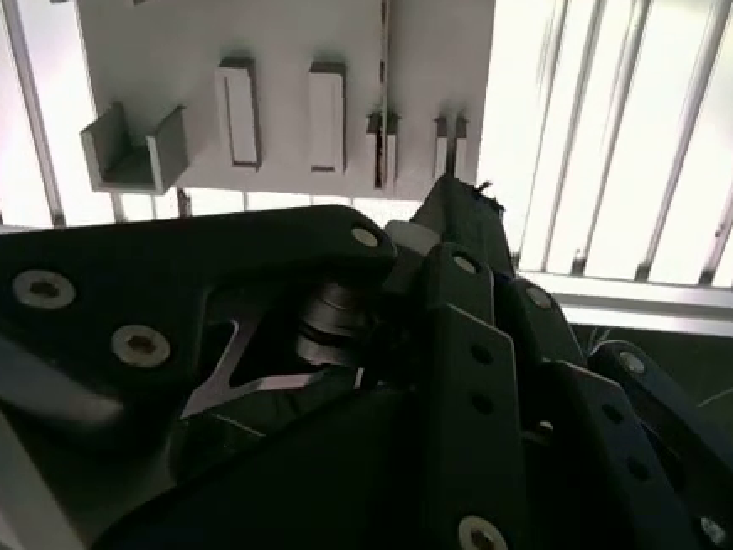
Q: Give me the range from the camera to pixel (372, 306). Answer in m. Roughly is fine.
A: 0.11 m
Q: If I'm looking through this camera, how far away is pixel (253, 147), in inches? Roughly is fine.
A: 14 in
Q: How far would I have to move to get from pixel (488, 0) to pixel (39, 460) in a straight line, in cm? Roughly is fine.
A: 30 cm
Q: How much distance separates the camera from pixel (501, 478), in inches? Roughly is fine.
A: 3 in
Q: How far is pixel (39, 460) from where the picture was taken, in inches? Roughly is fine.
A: 3 in
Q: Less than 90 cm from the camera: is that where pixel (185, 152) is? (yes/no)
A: yes
